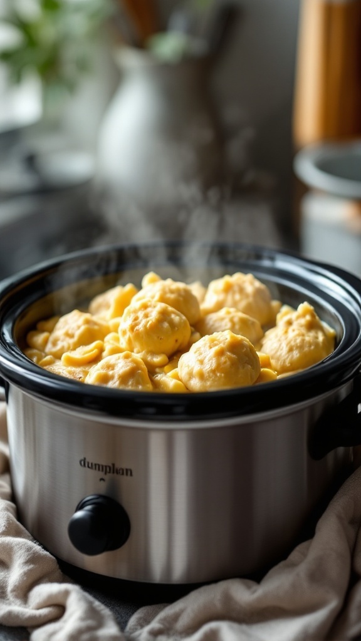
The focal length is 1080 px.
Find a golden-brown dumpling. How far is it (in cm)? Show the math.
Position in the image: (219, 363)
Edges: (178, 370), (257, 355)
Apparent size = sqrt((257 - 178)^2 + (370 - 355)^2) = 80 px
Actual size: about 5.8 cm
Distance from the camera = focal length * actual size / apparent size = 1080 * 5.8 / 80 = 78.3 cm
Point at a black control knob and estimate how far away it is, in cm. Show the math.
Position in the image: (98, 525)
Edges: (71, 541), (124, 509)
Apparent size = sqrt((124 - 71)^2 + (541 - 509)^2) = 62 px
Actual size: about 4.2 cm
Distance from the camera = focal length * actual size / apparent size = 1080 * 4.2 / 62 = 73.2 cm
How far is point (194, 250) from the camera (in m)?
0.978
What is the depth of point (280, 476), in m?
0.753
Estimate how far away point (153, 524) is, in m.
0.745
